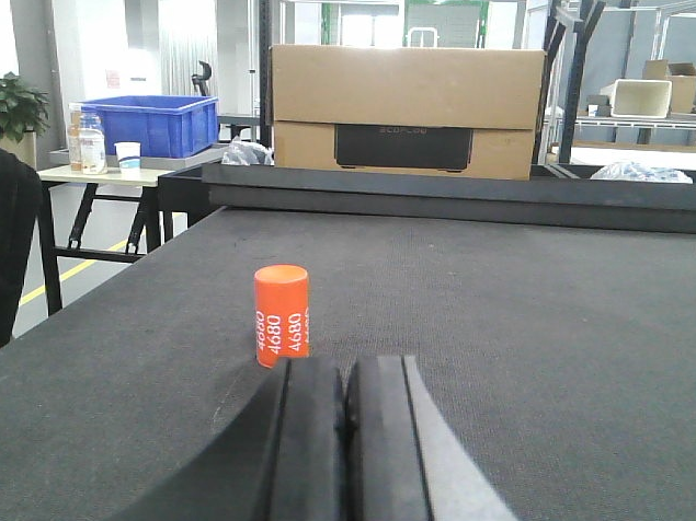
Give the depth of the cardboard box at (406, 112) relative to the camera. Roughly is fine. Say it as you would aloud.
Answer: ninety-six centimetres
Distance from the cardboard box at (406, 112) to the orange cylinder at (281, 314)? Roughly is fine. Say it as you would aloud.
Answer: sixty-two centimetres
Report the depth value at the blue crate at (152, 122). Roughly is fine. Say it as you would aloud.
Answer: one hundred sixty-two centimetres
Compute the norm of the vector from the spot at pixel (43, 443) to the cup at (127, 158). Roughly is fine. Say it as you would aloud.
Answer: one hundred thirty-six centimetres
